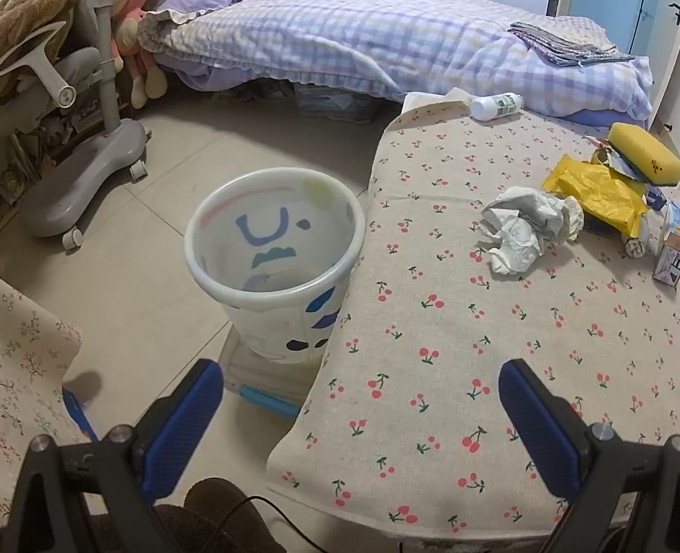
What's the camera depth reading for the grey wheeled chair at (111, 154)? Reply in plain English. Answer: 85.6 cm from the camera.
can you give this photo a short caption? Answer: a gripper facing a cluttered bedroom
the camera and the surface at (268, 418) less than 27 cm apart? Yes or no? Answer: No
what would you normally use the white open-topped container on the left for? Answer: holding trash
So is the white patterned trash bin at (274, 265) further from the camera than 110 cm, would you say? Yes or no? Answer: No
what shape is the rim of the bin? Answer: round
